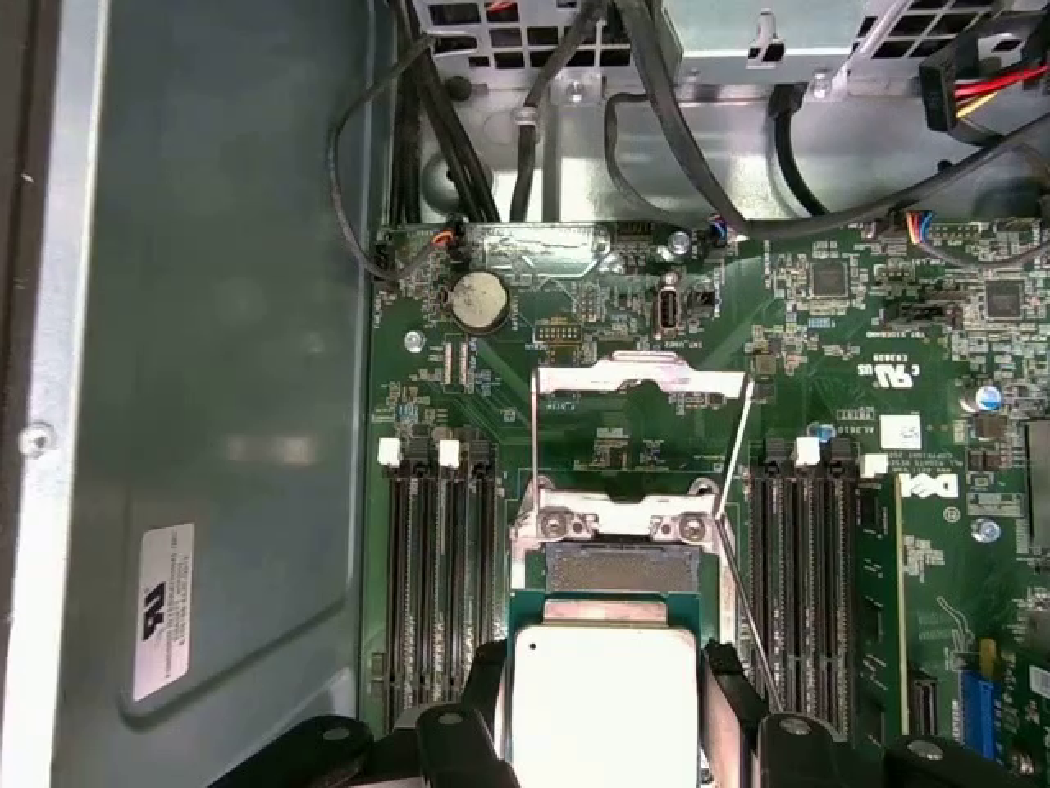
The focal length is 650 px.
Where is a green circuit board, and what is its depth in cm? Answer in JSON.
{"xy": [865, 343], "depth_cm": 22.3}
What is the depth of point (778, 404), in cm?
22.3
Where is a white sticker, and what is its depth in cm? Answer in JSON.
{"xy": [166, 558], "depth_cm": 12.3}
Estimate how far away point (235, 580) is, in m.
0.147
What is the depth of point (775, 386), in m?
0.224
